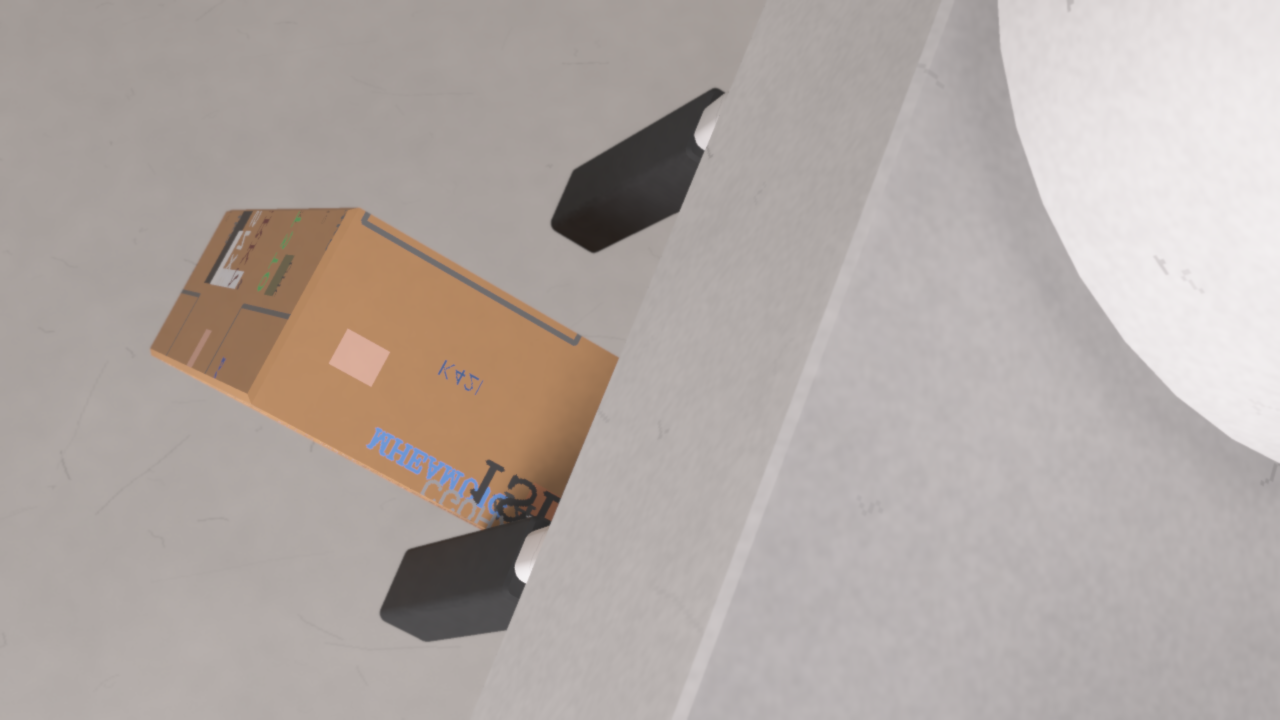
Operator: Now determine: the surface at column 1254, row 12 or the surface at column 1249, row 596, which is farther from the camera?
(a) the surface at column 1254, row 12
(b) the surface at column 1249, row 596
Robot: (b) the surface at column 1249, row 596
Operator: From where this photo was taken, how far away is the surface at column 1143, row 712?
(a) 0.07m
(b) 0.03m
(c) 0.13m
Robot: (c) 0.13m
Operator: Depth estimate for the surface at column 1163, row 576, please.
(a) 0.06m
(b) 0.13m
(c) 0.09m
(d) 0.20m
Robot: (b) 0.13m
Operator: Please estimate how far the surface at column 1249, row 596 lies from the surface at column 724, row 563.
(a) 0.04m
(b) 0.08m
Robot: (a) 0.04m
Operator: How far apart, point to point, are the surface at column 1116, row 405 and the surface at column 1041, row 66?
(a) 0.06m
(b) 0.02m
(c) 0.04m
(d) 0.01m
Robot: (b) 0.02m
